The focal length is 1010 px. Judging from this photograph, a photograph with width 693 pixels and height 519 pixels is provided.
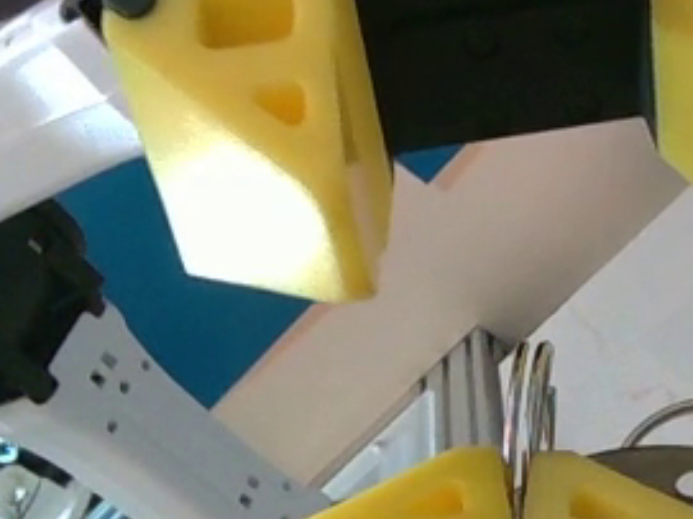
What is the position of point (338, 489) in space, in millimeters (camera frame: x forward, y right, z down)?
(938, -3, 203)

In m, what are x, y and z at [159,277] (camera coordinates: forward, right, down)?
(0.879, -0.151, 0.012)

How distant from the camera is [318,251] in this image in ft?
0.330

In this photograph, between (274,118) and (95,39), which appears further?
(95,39)

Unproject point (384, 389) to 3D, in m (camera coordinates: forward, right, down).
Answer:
(0.933, 0.037, 0.116)

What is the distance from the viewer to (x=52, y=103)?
1.057 ft

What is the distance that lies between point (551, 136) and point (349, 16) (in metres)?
0.684

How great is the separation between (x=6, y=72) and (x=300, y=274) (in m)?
0.242

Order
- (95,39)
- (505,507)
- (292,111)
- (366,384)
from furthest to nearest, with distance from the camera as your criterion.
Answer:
(366,384) → (95,39) → (292,111) → (505,507)

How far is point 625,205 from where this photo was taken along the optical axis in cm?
81.5

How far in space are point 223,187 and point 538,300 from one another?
785 millimetres

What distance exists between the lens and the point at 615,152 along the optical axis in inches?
31.10

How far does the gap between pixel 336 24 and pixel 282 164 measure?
0.022m

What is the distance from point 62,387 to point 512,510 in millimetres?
420

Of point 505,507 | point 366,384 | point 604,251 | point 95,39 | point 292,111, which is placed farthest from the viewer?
point 366,384

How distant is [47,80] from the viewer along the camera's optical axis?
31.4cm

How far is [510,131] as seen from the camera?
0.174 m

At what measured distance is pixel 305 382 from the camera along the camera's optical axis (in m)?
0.929

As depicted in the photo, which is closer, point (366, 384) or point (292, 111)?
point (292, 111)

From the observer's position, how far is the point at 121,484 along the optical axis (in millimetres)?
514

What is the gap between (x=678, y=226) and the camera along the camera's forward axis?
71.6 centimetres

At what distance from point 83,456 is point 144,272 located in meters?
0.389
